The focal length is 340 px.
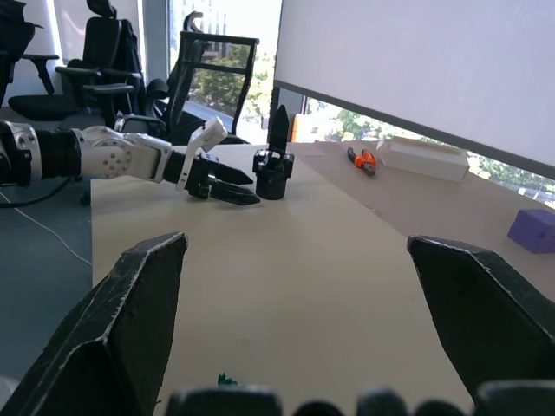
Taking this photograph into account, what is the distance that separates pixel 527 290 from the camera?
0.216 ft

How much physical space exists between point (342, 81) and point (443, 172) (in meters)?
0.649

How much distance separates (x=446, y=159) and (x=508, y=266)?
72.6cm

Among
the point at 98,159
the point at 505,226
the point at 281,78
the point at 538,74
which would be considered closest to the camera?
the point at 98,159

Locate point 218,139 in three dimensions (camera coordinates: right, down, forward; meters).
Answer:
(-0.082, -0.090, 0.477)

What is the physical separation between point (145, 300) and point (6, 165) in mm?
400

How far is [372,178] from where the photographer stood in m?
0.684

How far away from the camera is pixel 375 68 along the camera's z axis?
1124 mm

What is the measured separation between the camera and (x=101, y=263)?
0.346 m

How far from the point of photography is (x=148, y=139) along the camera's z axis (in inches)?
18.18

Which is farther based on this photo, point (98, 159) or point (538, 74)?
point (538, 74)

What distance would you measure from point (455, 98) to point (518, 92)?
0.492 feet

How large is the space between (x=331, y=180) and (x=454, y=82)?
572 millimetres

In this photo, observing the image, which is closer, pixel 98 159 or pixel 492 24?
pixel 98 159

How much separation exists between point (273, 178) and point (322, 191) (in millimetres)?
113

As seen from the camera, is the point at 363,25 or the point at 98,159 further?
the point at 363,25

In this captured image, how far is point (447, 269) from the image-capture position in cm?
8.4

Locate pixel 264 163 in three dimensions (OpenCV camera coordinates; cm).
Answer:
(-1.8, -6.0, 51.1)

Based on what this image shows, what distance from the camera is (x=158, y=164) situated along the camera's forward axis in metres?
0.473

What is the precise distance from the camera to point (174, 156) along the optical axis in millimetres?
477

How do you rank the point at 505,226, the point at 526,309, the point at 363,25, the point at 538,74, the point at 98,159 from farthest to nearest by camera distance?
the point at 363,25, the point at 538,74, the point at 505,226, the point at 98,159, the point at 526,309

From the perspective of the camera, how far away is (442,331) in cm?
8.6

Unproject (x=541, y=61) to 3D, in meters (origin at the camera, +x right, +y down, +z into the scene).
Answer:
(0.623, -0.333, 0.785)
